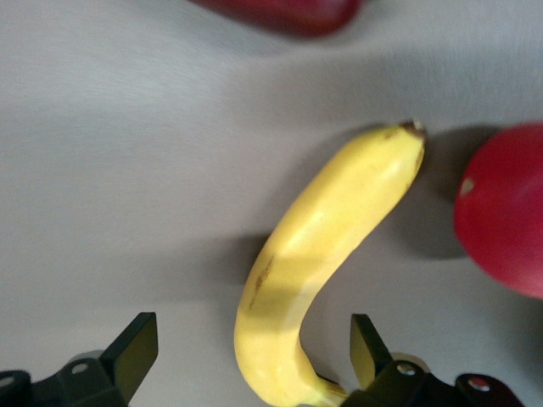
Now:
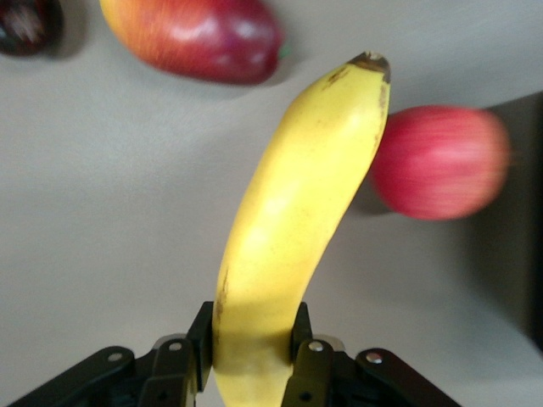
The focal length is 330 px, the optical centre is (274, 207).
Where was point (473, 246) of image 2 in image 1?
out of view
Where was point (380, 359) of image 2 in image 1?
on the gripper
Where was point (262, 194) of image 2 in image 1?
moved
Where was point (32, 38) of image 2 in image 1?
out of view
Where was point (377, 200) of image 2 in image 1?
[442, 241]
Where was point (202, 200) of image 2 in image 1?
[195, 202]
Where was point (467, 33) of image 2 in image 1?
out of view
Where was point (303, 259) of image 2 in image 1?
moved
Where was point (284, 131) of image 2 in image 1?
moved
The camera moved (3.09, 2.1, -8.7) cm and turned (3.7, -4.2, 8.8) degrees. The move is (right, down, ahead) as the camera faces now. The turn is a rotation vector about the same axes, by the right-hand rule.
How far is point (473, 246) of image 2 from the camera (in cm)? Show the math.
Same point in image 1: out of view, so can't triangulate
Depth by eye: about 27.5 cm
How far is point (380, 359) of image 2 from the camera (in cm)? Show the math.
Same point in image 1: it moves with the camera, so can't triangulate
Depth by eye: about 10.7 cm
